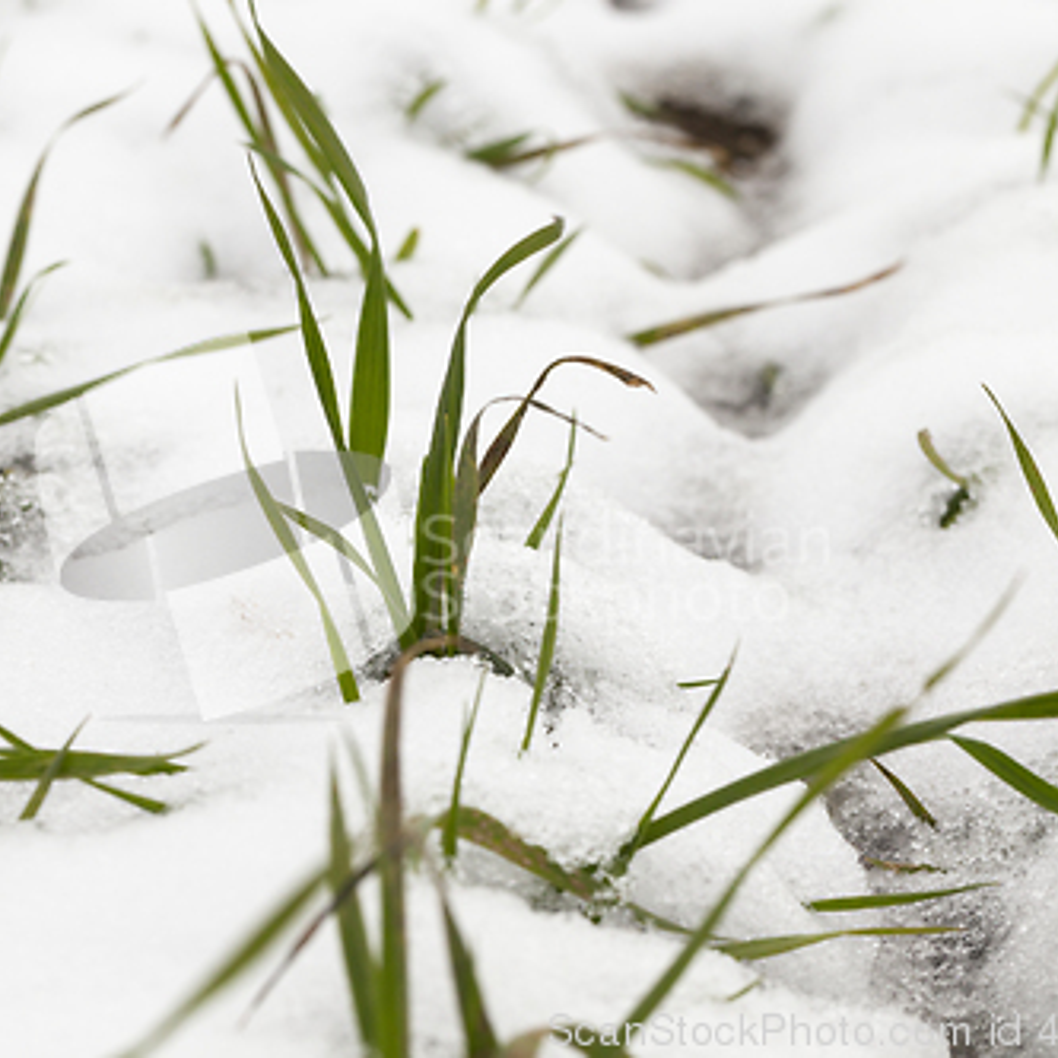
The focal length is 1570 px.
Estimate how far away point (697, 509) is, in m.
0.41
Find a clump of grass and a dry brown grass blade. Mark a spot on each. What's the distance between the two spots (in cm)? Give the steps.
Clump of grass: pixel (373, 408), depth ≈ 31.6 cm
Dry brown grass blade: pixel (751, 306), depth ≈ 44.3 cm
Offset across the image ≈ 11.0 cm
Depth offset = 44.3 - 31.6 = 12.7 cm
Distance = sqrt(offset across the image^2 + depth offset^2) = sqrt(11.0^2 + 12.7^2) = 16.8 cm
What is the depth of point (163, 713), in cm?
31.1
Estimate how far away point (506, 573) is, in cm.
32.8
